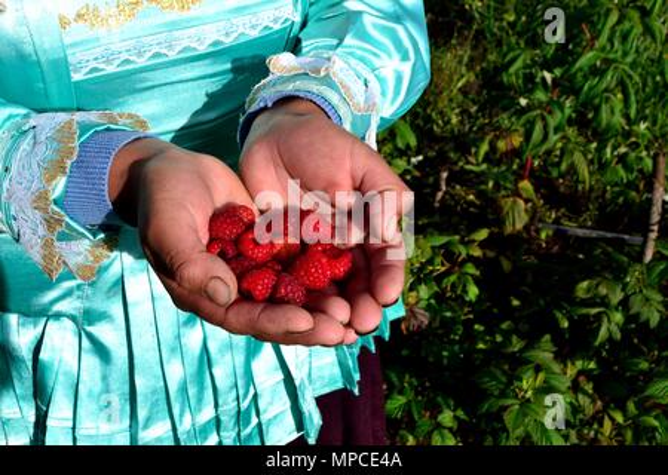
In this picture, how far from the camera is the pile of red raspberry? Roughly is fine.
36 inches
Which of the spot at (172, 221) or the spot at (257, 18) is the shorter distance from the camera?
The spot at (172, 221)
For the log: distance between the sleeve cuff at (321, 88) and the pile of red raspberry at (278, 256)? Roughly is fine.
5 inches
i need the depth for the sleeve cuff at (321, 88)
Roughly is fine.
35 inches
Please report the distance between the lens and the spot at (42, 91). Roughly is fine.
34 inches
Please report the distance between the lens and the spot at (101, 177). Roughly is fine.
32 inches
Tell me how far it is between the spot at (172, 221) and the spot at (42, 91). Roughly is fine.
6 inches
